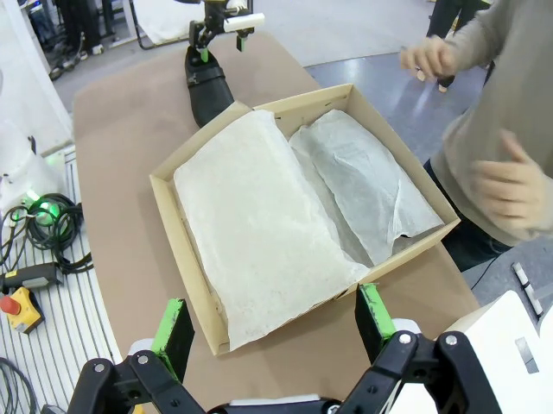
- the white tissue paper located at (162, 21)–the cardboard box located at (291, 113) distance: 228.2 cm.
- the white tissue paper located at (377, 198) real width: 12.4 cm.
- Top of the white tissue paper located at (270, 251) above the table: 12.0 cm.
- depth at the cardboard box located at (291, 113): 55.3 cm.
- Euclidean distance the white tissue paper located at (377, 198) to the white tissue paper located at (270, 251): 18.7 cm.
